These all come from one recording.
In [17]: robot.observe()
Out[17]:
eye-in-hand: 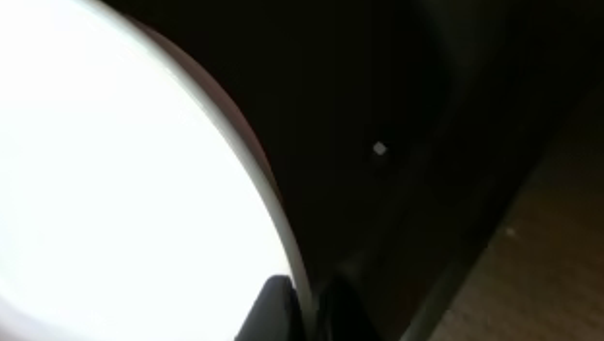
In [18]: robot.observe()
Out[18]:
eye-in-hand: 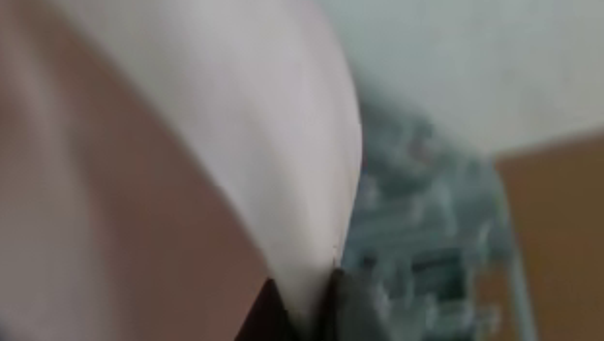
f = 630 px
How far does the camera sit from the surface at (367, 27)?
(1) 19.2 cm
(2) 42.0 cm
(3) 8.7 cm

(2)

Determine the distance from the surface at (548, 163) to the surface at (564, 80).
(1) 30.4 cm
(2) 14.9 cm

(2)

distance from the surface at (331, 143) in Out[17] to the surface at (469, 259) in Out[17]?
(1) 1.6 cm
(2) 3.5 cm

(2)

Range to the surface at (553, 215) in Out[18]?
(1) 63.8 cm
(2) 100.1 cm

(1)

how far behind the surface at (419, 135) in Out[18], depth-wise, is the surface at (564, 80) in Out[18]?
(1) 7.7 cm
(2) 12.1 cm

(2)

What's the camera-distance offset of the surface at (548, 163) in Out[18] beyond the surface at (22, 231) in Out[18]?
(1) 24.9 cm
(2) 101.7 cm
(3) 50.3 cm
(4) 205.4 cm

(3)

